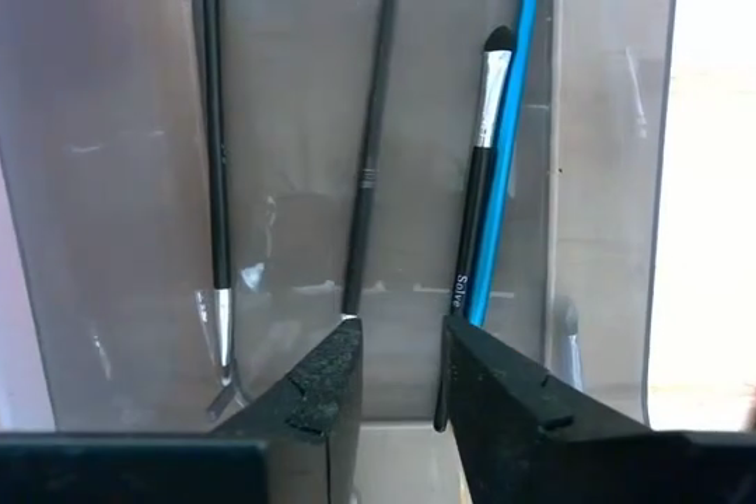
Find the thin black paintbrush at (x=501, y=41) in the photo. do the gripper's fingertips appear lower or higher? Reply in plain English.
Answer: In the photo, the gripper's fingertips appear lower than the thin black paintbrush at (x=501, y=41).
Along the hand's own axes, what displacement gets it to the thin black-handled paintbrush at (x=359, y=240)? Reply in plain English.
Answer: That's 1.1 centimeters left, 0.4 centimeters up and 6.2 centimeters forward.
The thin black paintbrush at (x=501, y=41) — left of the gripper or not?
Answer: no
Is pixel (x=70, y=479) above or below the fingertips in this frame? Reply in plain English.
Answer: Pixel (x=70, y=479) appears below the fingertips in the frame.
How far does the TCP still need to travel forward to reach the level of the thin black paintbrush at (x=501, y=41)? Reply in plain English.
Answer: About 6.3 centimeters.
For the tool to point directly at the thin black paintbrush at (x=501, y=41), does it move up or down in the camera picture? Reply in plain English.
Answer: Move up in the image.
